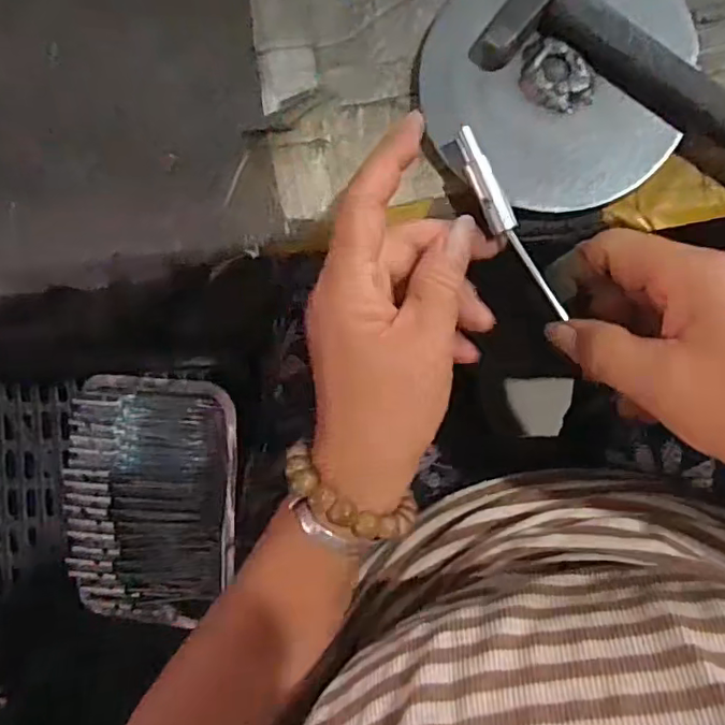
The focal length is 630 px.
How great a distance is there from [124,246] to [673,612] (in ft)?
1.020

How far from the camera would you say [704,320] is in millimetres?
229

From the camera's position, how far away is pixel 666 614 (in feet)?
0.807

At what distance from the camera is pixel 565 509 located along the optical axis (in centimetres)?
36.0

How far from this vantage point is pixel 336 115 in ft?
1.046

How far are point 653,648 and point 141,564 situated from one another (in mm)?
562

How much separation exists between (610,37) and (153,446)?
554 mm

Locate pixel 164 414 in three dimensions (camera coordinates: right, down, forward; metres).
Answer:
(-0.202, 0.055, 0.667)

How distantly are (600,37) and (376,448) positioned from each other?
0.690ft

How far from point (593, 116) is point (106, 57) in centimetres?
25.1

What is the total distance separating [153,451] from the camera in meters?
0.663

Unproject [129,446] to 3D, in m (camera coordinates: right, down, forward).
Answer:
(-0.234, 0.087, 0.657)

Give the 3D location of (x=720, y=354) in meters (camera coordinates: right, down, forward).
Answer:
(0.133, -0.003, 0.223)

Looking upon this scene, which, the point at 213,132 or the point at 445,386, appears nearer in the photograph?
the point at 445,386

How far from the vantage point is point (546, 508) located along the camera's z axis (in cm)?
36.6

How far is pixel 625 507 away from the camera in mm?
357

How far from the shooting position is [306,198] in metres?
0.320

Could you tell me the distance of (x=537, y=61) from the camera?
0.295m

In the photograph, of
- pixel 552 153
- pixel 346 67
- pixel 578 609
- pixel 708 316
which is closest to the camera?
pixel 708 316

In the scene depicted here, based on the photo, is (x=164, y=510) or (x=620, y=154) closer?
(x=620, y=154)

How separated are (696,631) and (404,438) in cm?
14.0

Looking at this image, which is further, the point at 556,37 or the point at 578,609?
the point at 556,37

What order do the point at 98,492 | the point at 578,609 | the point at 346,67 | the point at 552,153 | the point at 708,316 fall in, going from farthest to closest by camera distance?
the point at 98,492 > the point at 346,67 > the point at 552,153 > the point at 578,609 > the point at 708,316
